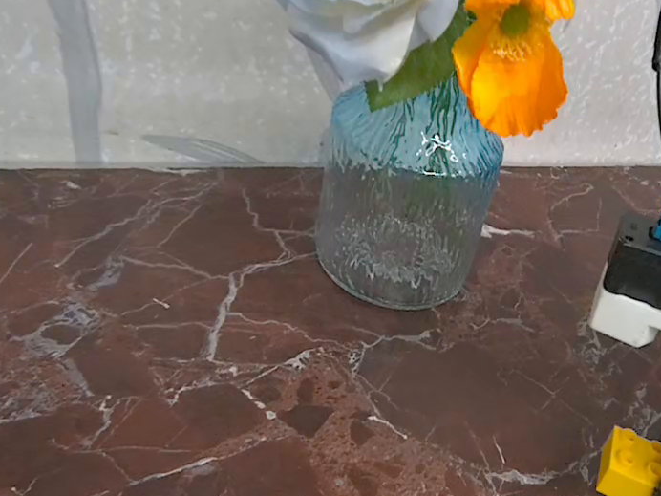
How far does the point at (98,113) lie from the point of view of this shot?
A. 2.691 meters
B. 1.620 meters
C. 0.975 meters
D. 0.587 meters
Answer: D. 0.587 meters
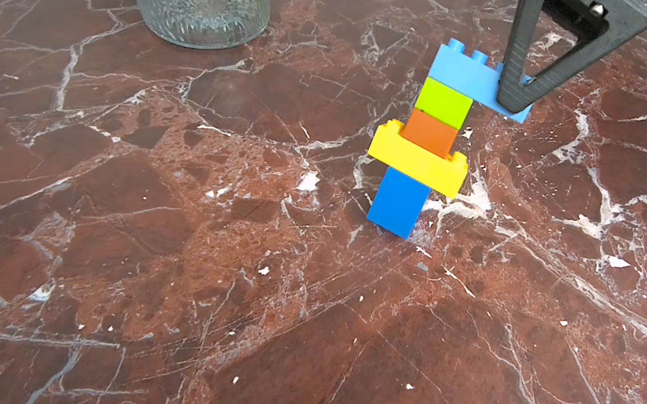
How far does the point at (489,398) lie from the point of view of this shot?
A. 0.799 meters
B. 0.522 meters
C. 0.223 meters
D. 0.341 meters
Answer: C. 0.223 meters
